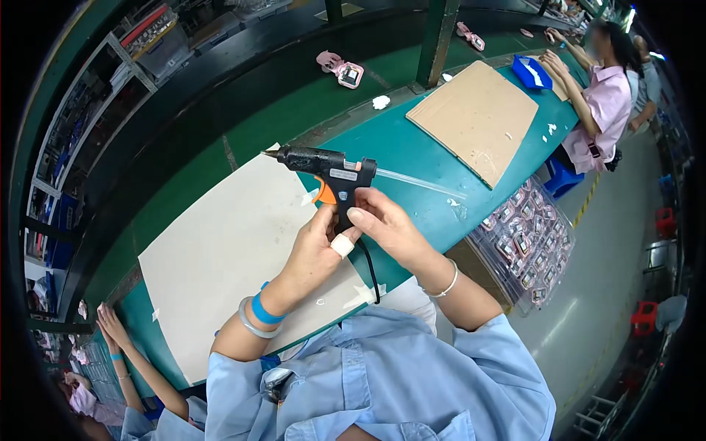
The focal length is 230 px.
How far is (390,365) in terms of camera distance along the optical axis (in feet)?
0.784

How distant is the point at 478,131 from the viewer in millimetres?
427

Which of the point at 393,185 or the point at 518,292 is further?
the point at 518,292

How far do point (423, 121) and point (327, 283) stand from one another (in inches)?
14.66

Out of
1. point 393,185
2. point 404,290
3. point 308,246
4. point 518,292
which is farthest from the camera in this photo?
point 518,292

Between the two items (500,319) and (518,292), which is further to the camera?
(518,292)

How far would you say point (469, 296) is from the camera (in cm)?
28.2

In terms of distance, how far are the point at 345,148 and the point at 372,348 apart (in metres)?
0.361

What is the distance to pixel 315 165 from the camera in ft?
0.769

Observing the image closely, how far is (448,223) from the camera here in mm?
382

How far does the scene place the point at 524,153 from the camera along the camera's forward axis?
41.1cm

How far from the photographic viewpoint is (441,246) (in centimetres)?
37.1

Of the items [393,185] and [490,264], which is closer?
[393,185]

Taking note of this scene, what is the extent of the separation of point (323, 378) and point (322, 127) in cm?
45.0

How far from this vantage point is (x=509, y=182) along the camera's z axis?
0.396m

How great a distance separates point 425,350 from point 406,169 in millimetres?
315

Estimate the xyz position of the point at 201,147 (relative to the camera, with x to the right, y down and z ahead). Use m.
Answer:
(-0.398, -0.173, 0.468)

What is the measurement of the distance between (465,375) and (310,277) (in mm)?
216

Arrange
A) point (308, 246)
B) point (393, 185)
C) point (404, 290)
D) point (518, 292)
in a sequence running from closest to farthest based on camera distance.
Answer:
point (308, 246)
point (393, 185)
point (404, 290)
point (518, 292)

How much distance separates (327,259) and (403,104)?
15.19 inches

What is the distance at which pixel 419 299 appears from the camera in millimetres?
502

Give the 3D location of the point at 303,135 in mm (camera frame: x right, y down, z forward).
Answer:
(-108, -166, 449)

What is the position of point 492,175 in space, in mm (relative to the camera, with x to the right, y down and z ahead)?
(285, -80, 400)
